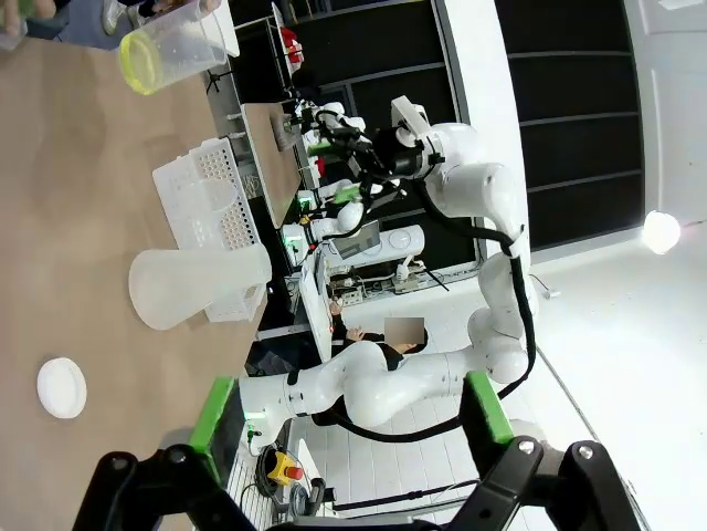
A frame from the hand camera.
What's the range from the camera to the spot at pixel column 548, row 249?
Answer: 4.98m.
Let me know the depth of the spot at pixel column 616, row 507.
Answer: 0.07m.
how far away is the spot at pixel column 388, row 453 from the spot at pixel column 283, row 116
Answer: 2.71m.
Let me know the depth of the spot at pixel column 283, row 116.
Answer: 2.58m.
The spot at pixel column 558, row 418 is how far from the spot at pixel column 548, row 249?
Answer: 2.80m.
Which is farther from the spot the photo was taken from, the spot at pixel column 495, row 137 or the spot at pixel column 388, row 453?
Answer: The spot at pixel column 495, row 137.
